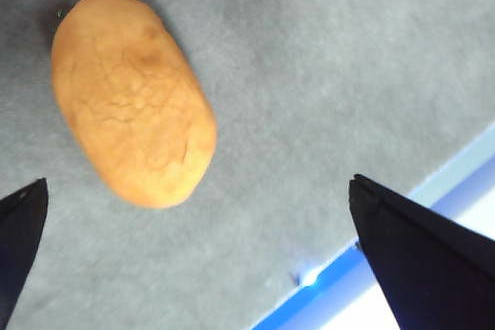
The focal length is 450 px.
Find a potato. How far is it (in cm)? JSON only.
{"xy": [135, 107], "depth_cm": 16.9}
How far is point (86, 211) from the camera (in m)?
0.226
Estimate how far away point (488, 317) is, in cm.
8.0
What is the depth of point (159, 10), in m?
0.224
